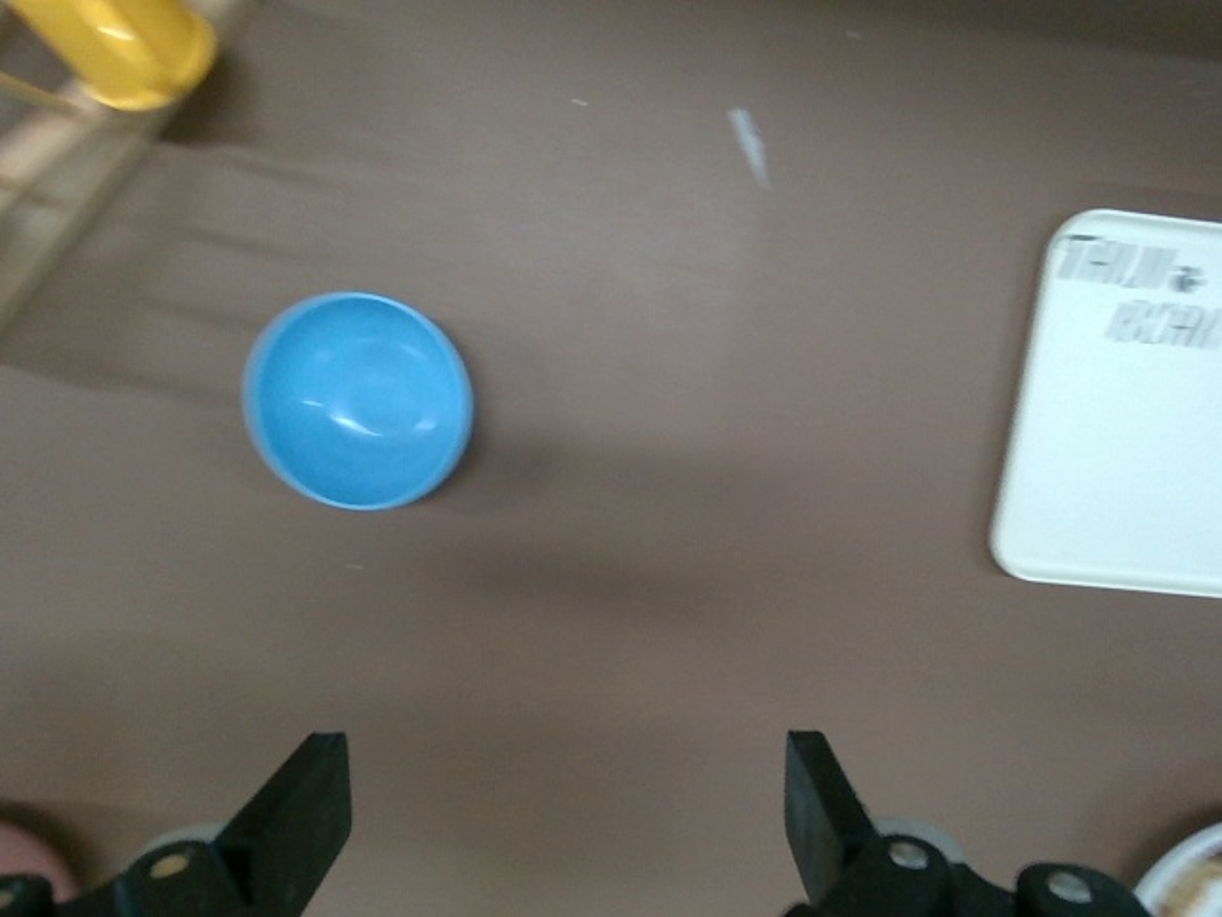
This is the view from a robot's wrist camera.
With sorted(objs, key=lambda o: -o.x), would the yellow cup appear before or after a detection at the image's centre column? after
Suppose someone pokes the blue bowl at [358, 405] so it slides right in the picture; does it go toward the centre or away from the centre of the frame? toward the centre
